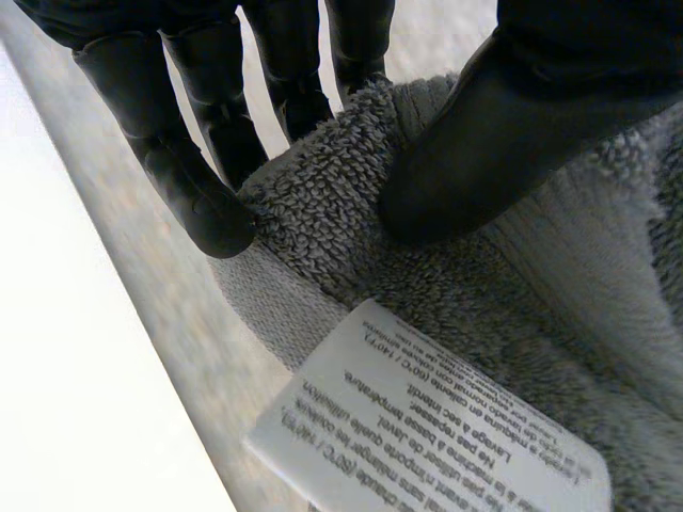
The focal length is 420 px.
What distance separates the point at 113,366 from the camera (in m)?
0.68

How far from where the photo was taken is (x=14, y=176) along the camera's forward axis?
26.77 inches

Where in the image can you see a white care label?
(428, 428)

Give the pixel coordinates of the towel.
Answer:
(479, 288)

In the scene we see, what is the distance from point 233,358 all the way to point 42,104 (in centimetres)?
55.4

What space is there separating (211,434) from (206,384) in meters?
0.08

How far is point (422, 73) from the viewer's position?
737 millimetres

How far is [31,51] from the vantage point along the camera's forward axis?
722 mm

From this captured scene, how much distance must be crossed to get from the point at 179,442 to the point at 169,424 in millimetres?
34

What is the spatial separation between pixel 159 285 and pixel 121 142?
259mm

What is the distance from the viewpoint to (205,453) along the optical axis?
69.0cm

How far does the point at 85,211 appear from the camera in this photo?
2.349 ft

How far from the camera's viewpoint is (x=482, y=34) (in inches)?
29.32

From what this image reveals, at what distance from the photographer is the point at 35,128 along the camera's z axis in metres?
0.71

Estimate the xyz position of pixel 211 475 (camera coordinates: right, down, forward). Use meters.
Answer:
(-0.213, 0.352, 0.677)

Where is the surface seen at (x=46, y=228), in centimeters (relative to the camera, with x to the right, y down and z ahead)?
(-48.7, -5.1, 68.3)
